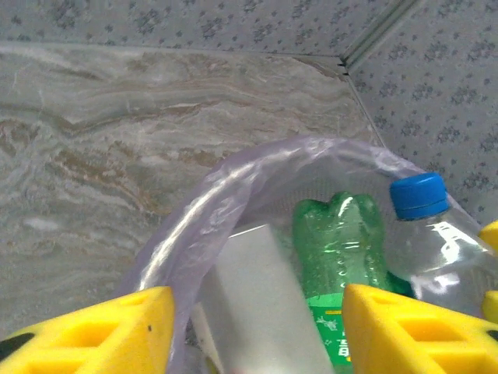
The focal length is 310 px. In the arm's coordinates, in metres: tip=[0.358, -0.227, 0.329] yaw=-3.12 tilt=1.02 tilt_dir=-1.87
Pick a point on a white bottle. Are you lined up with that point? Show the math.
White bottle: pixel (450, 266)
Where the gripper would land, going straight down: (129, 336)
Offset right in the picture ≈ 0.139 m
Offset up in the picture ≈ 0.030 m
Picture right, in the arm's axes = (cos(yaw), sin(yaw)) = (cos(-3.12), sin(-3.12)) = (-1.000, -0.022)
Picture up, in the arm's axes = (-sin(yaw), cos(yaw)) = (0.022, -1.000)
Move = offset right · picture right + offset up · picture up = 0.139 · (-1.000, -0.022) + 0.030 · (0.022, -1.000) = (-0.138, -0.033) m
Goal = tip + move = (0.358, -0.227) + (-0.138, -0.033) = (0.220, -0.260) m
Distance to move = √((-0.138)² + (-0.033)²) = 0.142 m
Lined up (within 0.02 m)? 0.142 ≥ 0.02, so no
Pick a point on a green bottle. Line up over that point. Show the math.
Green bottle: pixel (338, 234)
Where the gripper would land, going straight down: (129, 336)
Offset right in the picture ≈ 0.091 m
Offset up in the picture ≈ 0.056 m
Picture right, in the arm's axes = (cos(yaw), sin(yaw)) = (cos(-3.12), sin(-3.12)) = (-1.000, -0.022)
Picture up, in the arm's axes = (-sin(yaw), cos(yaw)) = (0.022, -1.000)
Move = offset right · picture right + offset up · picture up = 0.091 · (-1.000, -0.022) + 0.056 · (0.022, -1.000) = (-0.090, -0.058) m
Goal = tip + move = (0.358, -0.227) + (-0.090, -0.058) = (0.268, -0.285) m
Distance to move = √((-0.090)² + (-0.058)²) = 0.107 m
Lined up to begin with (within 0.02 m)? 0.107 ≥ 0.02, so no
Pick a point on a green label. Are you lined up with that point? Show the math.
Green label: pixel (327, 315)
Where the gripper would land, going straight down: (129, 336)
Offset right in the picture ≈ 0.087 m
Offset up in the picture ≈ 0.006 m
Picture right, in the arm's axes = (cos(yaw), sin(yaw)) = (cos(-3.12), sin(-3.12)) = (-1.000, -0.022)
Picture up, in the arm's axes = (-sin(yaw), cos(yaw)) = (0.022, -1.000)
Move = offset right · picture right + offset up · picture up = 0.087 · (-1.000, -0.022) + 0.006 · (0.022, -1.000) = (-0.087, -0.008) m
Goal = tip + move = (0.358, -0.227) + (-0.087, -0.008) = (0.271, -0.235) m
Distance to move = √((-0.087)² + (-0.008)²) = 0.087 m
Lined up (within 0.02 m)? 0.087 ≥ 0.02, so no
